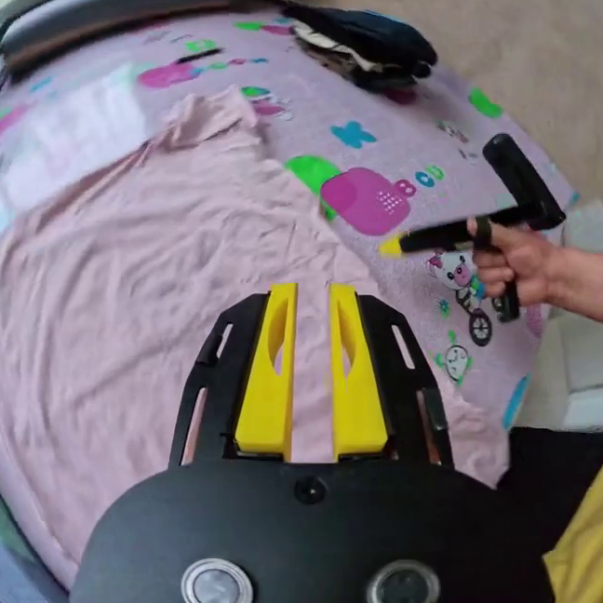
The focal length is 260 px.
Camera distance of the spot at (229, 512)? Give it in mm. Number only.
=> 44
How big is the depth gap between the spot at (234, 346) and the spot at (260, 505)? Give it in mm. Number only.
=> 46
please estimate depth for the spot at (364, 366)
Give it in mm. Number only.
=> 83
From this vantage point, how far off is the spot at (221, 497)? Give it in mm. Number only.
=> 46
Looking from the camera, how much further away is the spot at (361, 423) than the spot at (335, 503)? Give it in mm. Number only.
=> 23
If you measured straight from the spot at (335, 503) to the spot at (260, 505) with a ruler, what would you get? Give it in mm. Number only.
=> 16
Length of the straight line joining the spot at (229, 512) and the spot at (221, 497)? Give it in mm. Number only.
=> 4
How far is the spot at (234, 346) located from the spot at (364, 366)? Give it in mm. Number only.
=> 45
